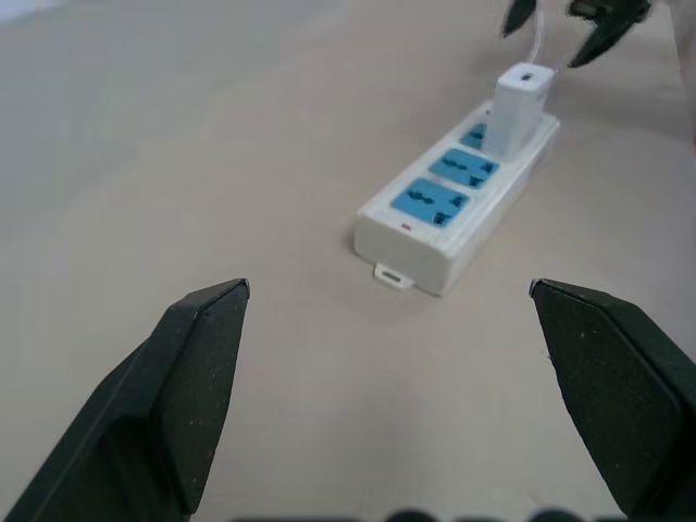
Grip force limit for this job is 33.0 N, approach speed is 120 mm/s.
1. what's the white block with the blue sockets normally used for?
powering several plugged-in devices
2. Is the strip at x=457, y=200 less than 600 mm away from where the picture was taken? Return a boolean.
true
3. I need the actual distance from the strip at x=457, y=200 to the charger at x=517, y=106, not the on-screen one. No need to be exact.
approx. 72 mm
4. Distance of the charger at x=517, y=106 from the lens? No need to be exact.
approx. 262 mm
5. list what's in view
power strip, white charger, cable, black gripper fingers, pale surface
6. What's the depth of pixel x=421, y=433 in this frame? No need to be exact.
approx. 188 mm
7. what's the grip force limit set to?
33.0 N
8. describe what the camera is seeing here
A white power strip with blue sockets and a white charger plugged into it sits on a pale surface, with black gripper fingers in the foreground and another pair of black tips at the top.
